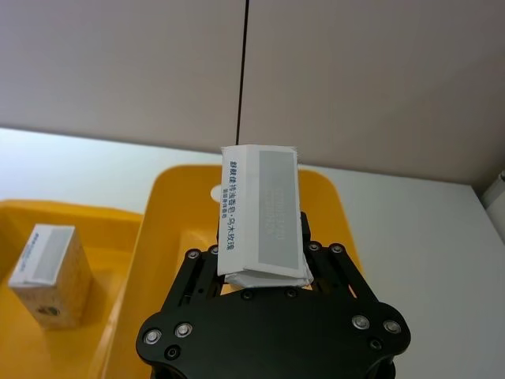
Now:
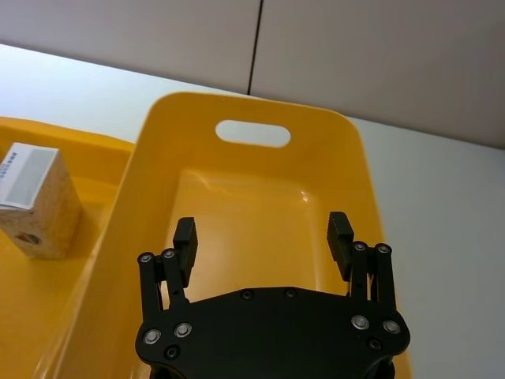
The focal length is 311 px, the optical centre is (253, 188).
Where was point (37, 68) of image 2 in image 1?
[43, 149]
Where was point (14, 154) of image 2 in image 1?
[37, 235]
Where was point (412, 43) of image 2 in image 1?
[372, 104]
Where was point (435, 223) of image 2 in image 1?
[417, 257]
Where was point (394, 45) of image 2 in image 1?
[357, 107]
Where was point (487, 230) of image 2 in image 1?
[465, 259]
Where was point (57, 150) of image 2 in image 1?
[73, 227]
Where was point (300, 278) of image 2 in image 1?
hidden
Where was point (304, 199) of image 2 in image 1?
hidden
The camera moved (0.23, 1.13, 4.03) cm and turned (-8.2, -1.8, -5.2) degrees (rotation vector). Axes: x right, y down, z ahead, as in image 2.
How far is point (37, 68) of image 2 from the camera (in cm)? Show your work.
Same point in image 1: (43, 149)
Lens distortion: small
Corrected for the turn = (43, 149) rotated by (8.2, 1.8, 5.2) degrees = (57, 85)
Disparity in x = 57 − 37 = 20 px
Pixels from centre = 57 − 253 = -196 px
Depth = (focal length × move right − pixels from centre × move ahead) ÷ disparity = (311 × 0.23 − (-196) × 4.03) ÷ 20 = (71.53 − (-789.88)) ÷ 20 = 861.41 ÷ 20 = 43.1 cm
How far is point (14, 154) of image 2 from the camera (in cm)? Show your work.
Same point in image 1: (37, 235)
Lens distortion: small
Corrected for the turn = (37, 235) rotated by (8.2, 1.8, 5.2) degrees = (51, 171)
Disparity in x = 51 − 14 = 37 px
Pixels from centre = 51 − 253 = -202 px
Depth = (focal length × move right − pixels from centre × move ahead) ÷ disparity = (311 × 0.23 − (-202) × 4.03) ÷ 37 = (71.53 − (-814.06)) ÷ 37 = 885.59 ÷ 37 = 23.9 cm
